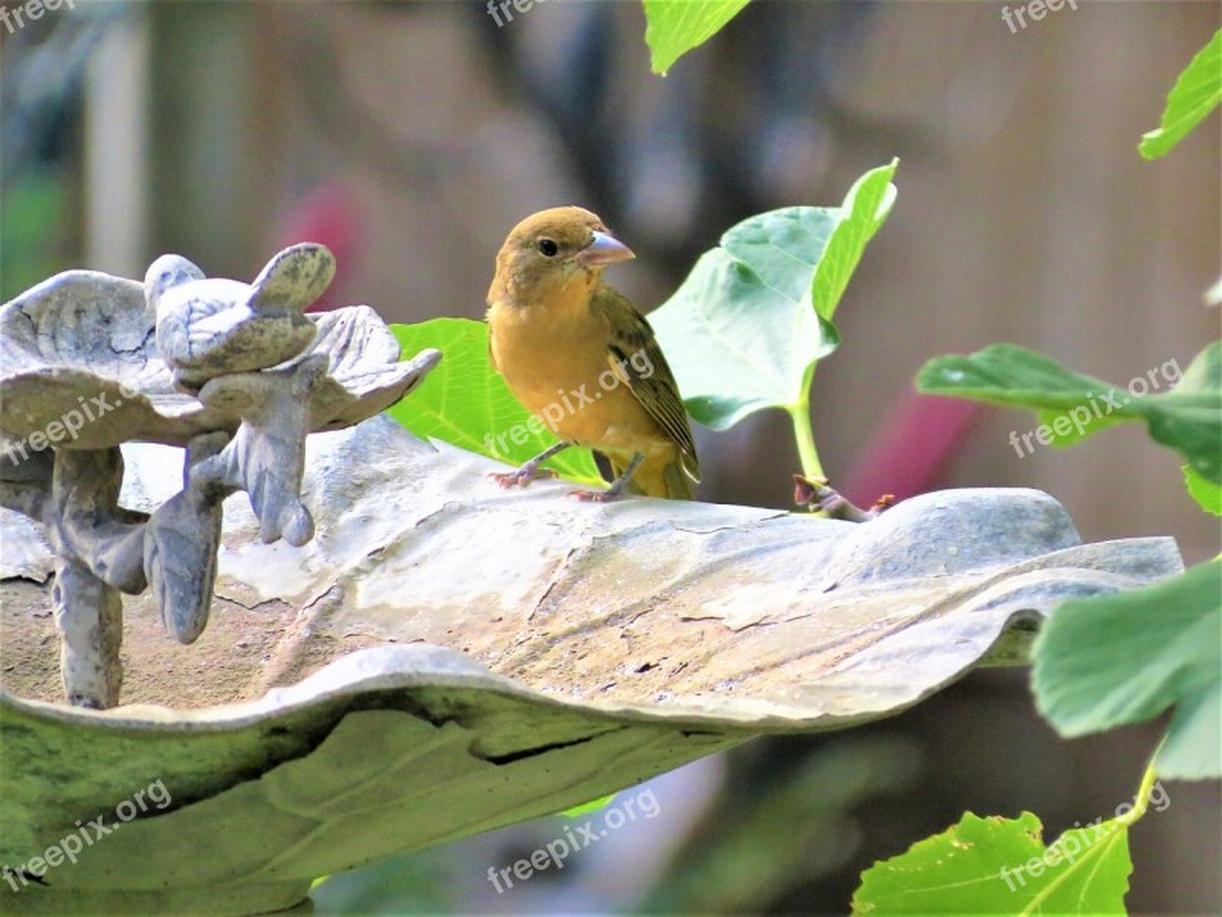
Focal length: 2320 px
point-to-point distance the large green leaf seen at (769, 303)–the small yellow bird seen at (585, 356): 26.0 cm
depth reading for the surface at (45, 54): 159.7 cm
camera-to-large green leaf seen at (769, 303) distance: 83.8 cm
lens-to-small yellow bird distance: 108.9 cm
